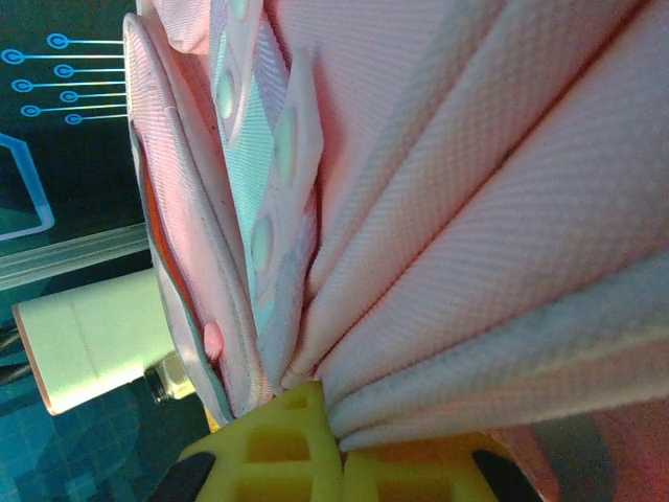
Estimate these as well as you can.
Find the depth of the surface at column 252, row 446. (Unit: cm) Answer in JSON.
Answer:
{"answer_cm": 6.7}
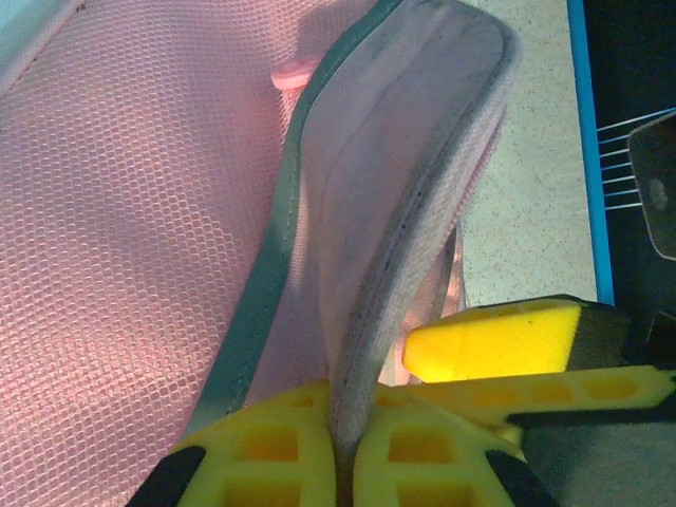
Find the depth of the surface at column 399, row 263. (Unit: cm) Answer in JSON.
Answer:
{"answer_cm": 6.9}
